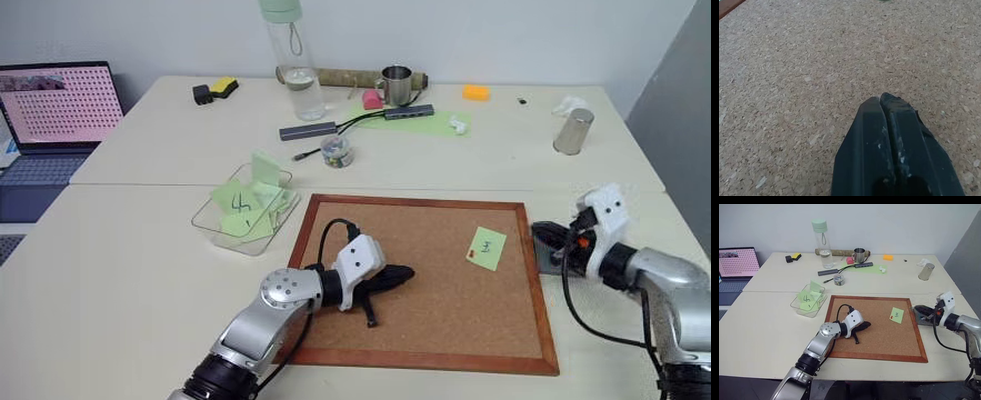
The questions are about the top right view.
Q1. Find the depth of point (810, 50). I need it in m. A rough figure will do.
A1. 0.14 m

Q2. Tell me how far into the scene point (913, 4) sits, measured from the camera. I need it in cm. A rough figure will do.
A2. 15 cm

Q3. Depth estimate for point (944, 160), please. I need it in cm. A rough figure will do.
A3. 7 cm

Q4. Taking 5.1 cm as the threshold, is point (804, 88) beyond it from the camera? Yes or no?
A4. Yes

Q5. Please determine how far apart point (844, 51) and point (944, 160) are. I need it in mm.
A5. 86 mm

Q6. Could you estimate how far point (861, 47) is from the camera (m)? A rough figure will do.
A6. 0.13 m

